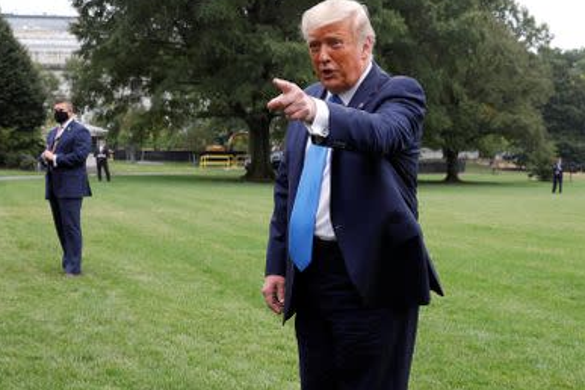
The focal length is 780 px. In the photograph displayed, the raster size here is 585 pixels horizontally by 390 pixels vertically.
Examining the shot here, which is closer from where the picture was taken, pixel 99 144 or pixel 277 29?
pixel 277 29

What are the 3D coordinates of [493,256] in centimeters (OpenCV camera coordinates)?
(326, 99, 1244)

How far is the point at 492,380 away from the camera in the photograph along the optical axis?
18.6 feet

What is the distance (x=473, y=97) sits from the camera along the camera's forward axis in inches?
1929

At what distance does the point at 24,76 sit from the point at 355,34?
5071 centimetres

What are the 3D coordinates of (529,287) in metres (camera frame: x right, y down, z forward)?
(2.98, 1.16, 9.55)

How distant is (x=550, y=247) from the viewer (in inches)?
543

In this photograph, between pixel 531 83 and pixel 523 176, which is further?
pixel 523 176

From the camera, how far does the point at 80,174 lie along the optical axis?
1013 cm

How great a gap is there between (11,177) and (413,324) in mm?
38072

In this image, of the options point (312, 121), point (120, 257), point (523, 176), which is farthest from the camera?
point (523, 176)

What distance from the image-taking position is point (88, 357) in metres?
6.38

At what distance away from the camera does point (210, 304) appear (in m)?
8.48

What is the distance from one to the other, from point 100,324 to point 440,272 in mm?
4967

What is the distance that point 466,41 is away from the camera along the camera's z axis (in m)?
39.4

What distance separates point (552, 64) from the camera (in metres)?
73.7

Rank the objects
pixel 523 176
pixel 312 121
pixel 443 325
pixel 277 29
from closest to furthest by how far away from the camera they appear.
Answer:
pixel 312 121 < pixel 443 325 < pixel 277 29 < pixel 523 176

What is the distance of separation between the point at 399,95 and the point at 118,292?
679 centimetres

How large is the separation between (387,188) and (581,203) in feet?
94.4

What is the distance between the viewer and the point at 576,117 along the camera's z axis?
73706 mm

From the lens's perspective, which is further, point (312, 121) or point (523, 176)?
point (523, 176)

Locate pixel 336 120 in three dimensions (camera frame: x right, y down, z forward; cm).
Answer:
(14, -24, 256)

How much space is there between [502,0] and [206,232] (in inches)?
1631
